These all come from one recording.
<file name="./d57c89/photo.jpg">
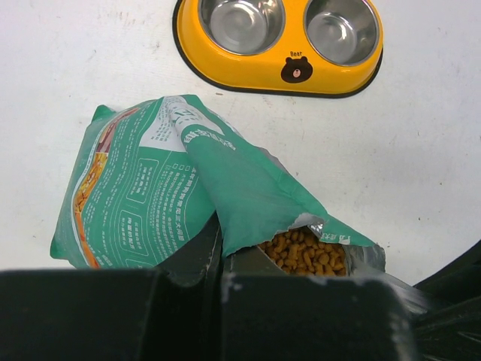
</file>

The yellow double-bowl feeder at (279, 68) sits 47 centimetres from the camera.
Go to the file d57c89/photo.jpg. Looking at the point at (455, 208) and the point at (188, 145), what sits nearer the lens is the point at (188, 145).
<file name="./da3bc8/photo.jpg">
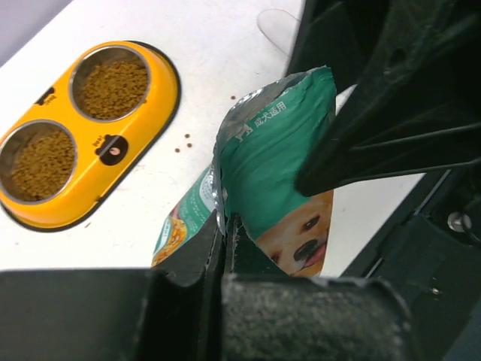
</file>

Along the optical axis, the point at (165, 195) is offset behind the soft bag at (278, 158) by 33 centimetres.
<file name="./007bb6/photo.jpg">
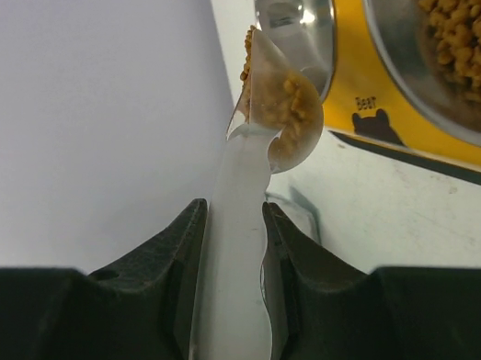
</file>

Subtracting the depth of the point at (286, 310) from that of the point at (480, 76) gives 7 centimetres.
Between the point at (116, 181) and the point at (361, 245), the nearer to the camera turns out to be the point at (361, 245).
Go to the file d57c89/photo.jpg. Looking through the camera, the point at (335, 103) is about 53 centimetres away.
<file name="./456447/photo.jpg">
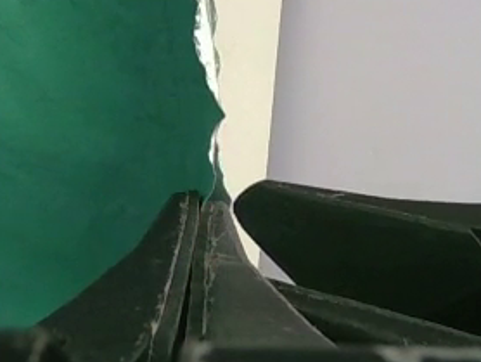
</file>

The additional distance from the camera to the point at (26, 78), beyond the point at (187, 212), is 3 centimetres.
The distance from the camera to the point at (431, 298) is 19 centimetres.
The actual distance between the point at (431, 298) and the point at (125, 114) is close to 10 centimetres.
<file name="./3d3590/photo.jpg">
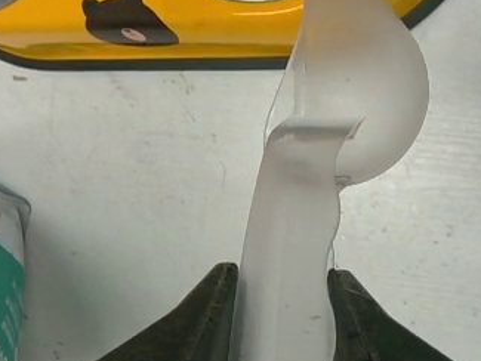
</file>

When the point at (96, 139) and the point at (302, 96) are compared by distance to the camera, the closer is the point at (302, 96).
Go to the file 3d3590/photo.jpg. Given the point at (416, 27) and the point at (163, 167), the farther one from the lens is the point at (163, 167).
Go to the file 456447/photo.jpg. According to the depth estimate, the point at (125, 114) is 16 centimetres from the camera.
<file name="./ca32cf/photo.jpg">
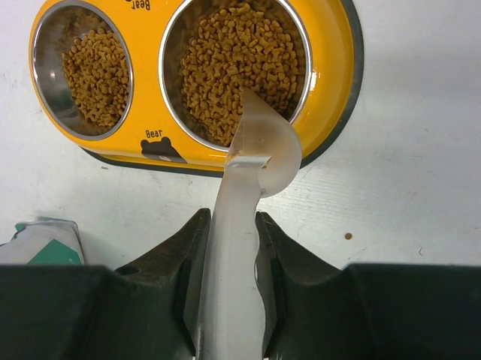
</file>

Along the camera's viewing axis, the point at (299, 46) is 24 centimetres out.
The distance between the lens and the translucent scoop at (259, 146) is 16 centimetres.
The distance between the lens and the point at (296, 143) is 17 centimetres.
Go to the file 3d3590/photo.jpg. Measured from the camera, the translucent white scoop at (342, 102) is 15 centimetres away.
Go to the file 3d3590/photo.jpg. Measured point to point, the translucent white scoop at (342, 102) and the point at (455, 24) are 16 centimetres apart.
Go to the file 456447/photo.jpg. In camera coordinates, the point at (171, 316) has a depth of 8 centimetres.
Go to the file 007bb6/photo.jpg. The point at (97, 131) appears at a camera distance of 70 centimetres.
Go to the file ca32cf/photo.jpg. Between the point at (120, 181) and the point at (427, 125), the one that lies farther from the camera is the point at (120, 181).
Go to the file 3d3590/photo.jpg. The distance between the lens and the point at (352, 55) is 16 centimetres.
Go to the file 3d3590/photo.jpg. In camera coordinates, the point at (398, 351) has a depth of 9 centimetres.
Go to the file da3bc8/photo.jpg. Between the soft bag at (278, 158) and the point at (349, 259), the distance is 35 centimetres.
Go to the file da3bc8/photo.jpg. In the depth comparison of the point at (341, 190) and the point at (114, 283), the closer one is the point at (114, 283).
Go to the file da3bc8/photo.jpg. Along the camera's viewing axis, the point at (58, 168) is 46 centimetres out.
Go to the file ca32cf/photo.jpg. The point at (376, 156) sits 27 centimetres from the camera.
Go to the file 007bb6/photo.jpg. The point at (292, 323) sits 7 centimetres from the camera.
